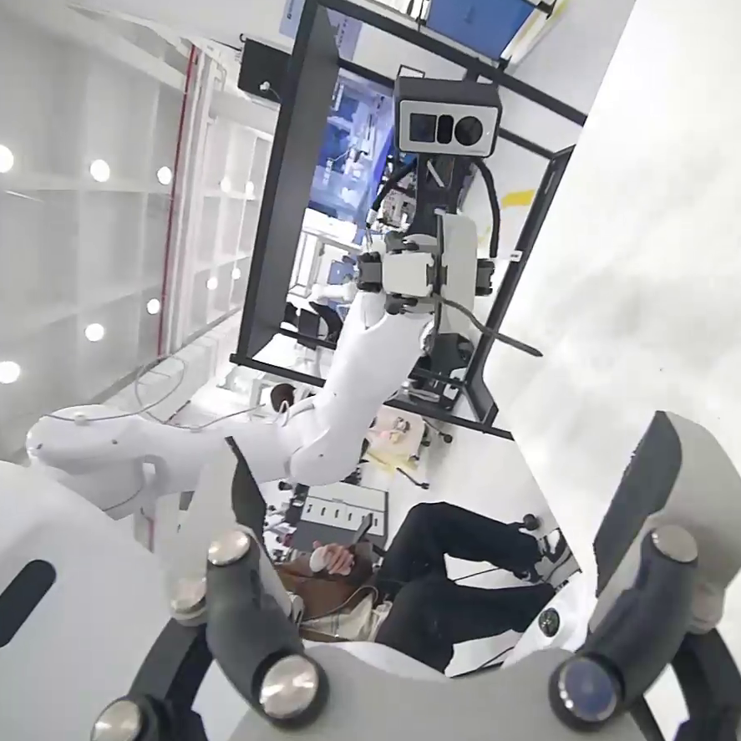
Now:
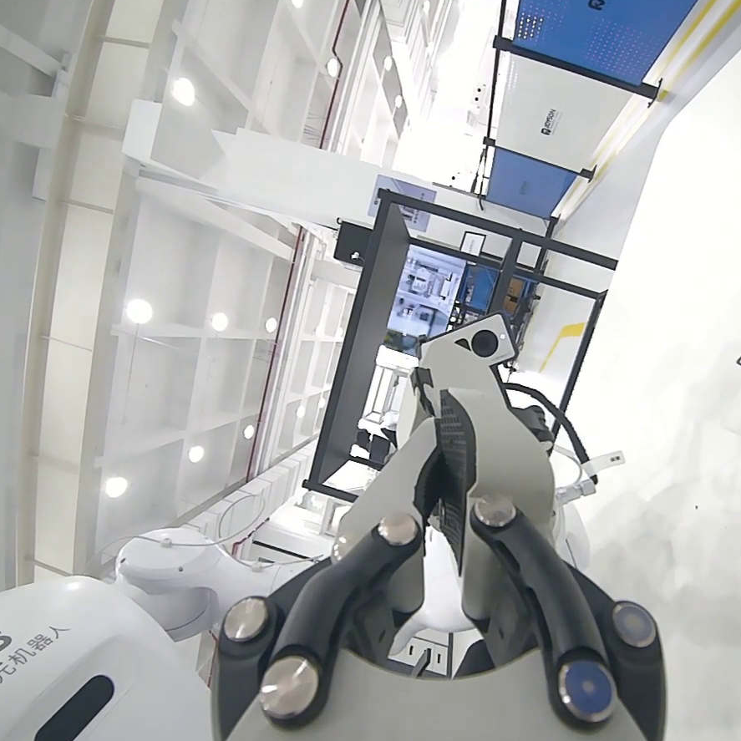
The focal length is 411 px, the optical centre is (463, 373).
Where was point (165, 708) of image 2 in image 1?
[118, 583]
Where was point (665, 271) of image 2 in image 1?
[648, 118]
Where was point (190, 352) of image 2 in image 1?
[67, 209]
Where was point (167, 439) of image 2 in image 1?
[56, 315]
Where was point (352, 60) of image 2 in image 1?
out of view
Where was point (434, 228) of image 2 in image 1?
[361, 60]
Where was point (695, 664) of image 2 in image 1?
hidden
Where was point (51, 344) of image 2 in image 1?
out of view
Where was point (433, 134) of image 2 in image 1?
out of view
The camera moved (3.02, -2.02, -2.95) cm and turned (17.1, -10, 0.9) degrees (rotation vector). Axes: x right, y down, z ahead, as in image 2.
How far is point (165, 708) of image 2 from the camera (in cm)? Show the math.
Same point in image 1: (118, 583)
Lens distortion: too large to triangulate
Depth by eye ~ 31.7 cm
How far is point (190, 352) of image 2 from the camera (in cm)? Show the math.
Same point in image 1: (67, 209)
Lens distortion: too large to triangulate
Depth by eye ~ 263.5 cm
